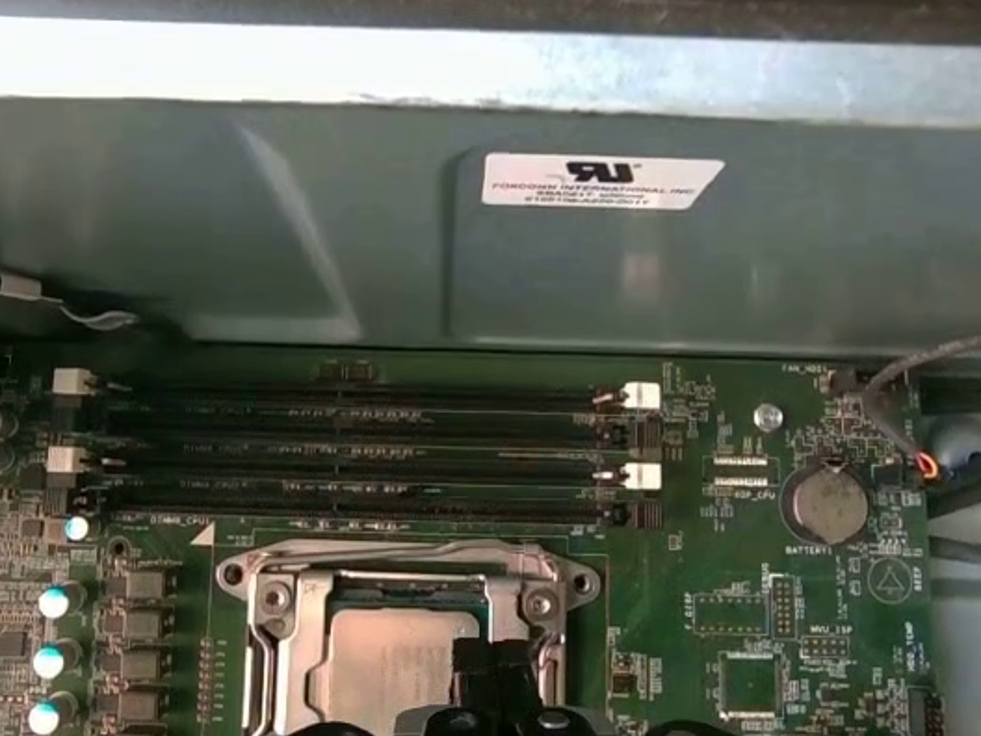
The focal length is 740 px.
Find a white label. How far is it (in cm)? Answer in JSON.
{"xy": [530, 181], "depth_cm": 10.0}
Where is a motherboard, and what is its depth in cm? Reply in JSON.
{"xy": [145, 558], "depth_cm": 19.9}
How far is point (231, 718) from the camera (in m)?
0.19
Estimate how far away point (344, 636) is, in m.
0.19
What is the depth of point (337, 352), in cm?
20.7
